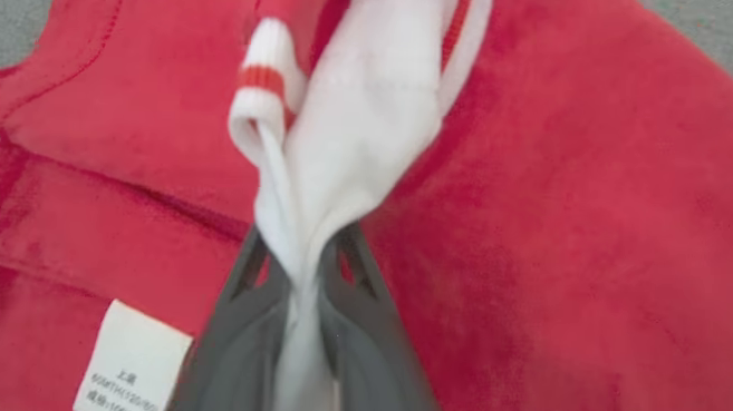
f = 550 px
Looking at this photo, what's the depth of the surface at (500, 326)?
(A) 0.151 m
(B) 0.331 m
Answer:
A
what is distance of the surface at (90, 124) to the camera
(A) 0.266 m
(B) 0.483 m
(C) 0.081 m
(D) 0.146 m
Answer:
D
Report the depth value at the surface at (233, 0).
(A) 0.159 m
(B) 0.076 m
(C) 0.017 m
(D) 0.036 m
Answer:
A
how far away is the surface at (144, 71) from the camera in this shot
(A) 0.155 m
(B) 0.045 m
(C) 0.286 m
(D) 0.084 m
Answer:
A
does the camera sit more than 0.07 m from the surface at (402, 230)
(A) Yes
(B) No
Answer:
A
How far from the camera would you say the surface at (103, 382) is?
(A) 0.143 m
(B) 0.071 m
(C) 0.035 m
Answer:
A
